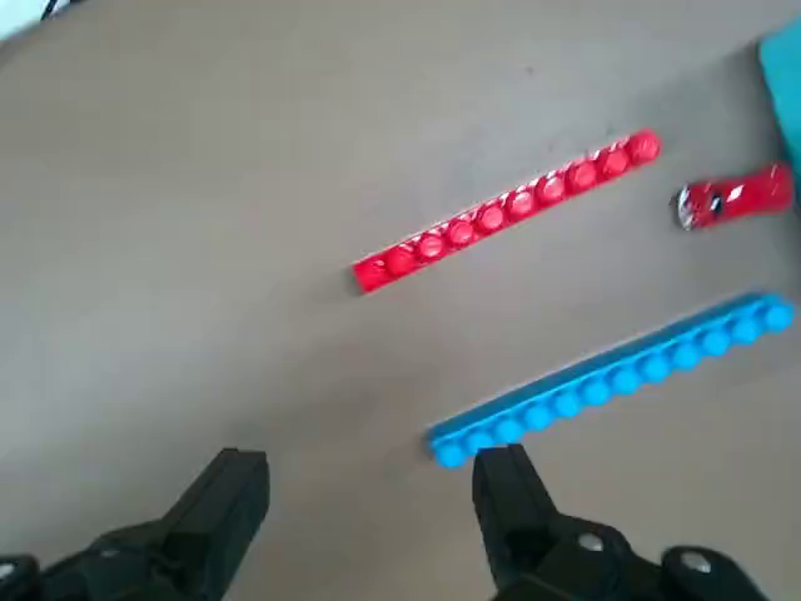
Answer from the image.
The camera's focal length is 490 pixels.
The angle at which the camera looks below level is 82 degrees.
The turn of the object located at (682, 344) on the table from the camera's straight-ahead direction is 62 degrees.
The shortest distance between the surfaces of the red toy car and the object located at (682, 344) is 76 millimeters.
